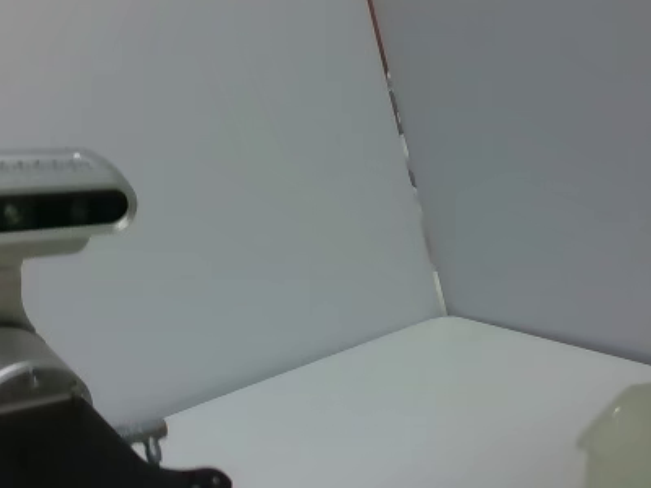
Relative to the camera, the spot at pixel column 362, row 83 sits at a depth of 941 mm.
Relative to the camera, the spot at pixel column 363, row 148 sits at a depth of 945 mm.
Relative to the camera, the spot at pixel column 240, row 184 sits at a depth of 895 mm.
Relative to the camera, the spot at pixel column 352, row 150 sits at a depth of 940 mm.
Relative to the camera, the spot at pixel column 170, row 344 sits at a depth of 876 mm.
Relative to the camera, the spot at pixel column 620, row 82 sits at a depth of 667 mm.
